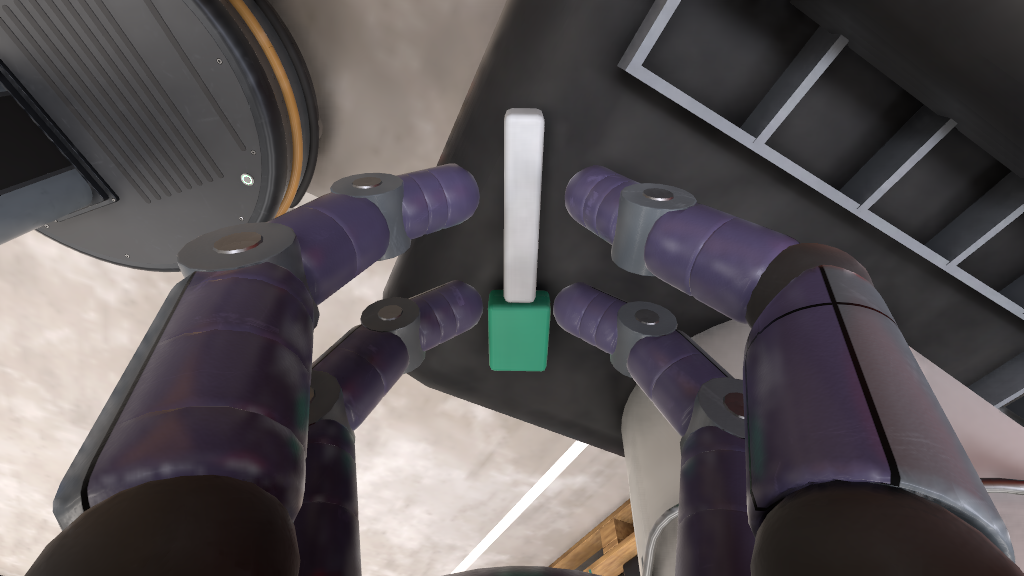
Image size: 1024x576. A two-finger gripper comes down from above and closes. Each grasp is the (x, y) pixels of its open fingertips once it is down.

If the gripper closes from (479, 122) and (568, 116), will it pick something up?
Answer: No

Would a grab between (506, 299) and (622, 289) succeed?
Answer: No

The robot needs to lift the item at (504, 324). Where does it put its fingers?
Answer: [[484, 251], [559, 252]]

